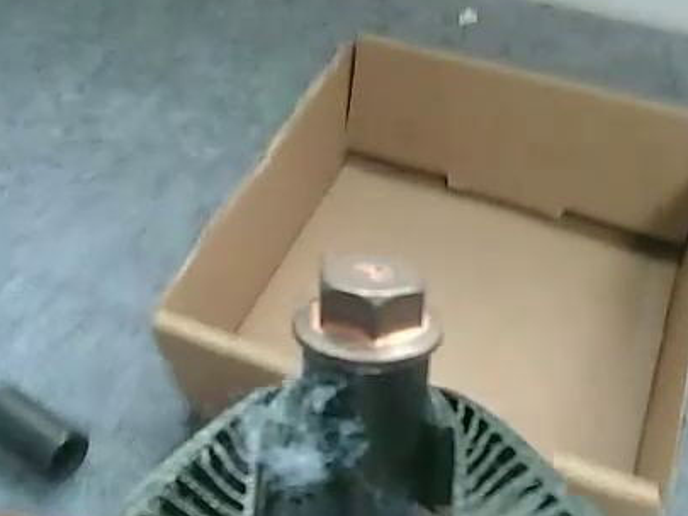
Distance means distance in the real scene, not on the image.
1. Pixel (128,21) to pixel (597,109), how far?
0.263 m
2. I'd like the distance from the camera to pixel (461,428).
0.109 m
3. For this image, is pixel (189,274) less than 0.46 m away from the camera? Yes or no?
yes
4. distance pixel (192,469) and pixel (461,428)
0.037 m
